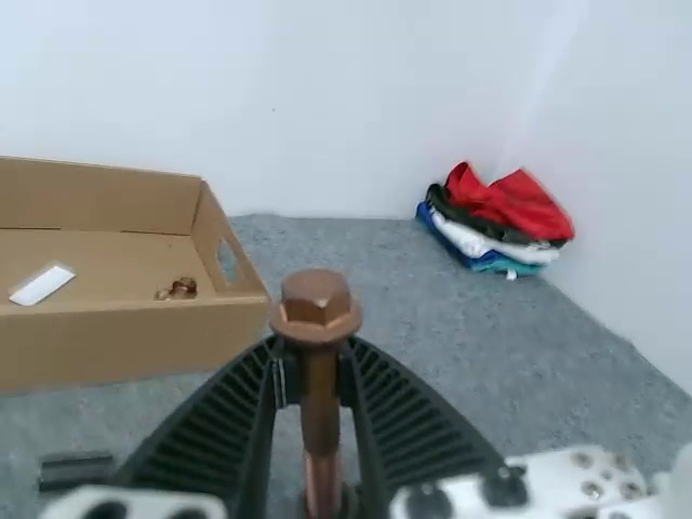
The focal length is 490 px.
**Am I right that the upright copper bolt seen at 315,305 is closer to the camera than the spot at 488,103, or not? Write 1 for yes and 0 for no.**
1

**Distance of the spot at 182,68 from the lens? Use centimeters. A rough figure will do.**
46 cm

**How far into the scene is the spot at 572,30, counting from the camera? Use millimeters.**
721 mm

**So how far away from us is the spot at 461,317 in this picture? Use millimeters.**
561 mm

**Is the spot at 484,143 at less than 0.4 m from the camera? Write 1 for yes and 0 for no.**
0

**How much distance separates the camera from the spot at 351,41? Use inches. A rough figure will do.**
21 in

